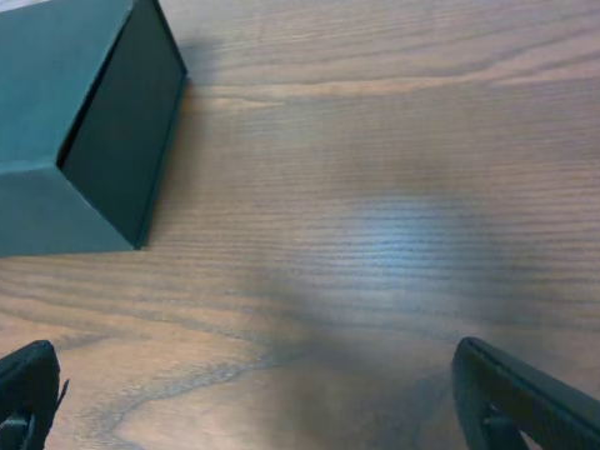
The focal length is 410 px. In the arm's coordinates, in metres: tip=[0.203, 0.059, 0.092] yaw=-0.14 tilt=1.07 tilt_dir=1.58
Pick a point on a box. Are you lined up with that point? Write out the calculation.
Box: at (15, 123)
Going straight down, the gripper lands at: (308, 437)
Error right in the picture ≈ -0.133 m
Error up in the picture ≈ 0.139 m
Picture right, in the arm's axes = (cos(yaw), sin(yaw)) = (cos(-0.14), sin(-0.14)) = (0.990, -0.140)
Picture up, in the arm's axes = (-sin(yaw), cos(yaw)) = (0.140, 0.990)
Move = error right × picture right + error up × picture up = -0.133 × (0.990, -0.140) + 0.139 × (0.140, 0.990) = (-0.112, 0.156) m
Target = tip + move = (0.203, 0.059) + (-0.112, 0.156) = (0.091, 0.215) m
Length of the move = √((-0.112)² + 0.156²) = 0.192 m
Lined up (within 0.02 m)? 0.192 ≥ 0.02, so no
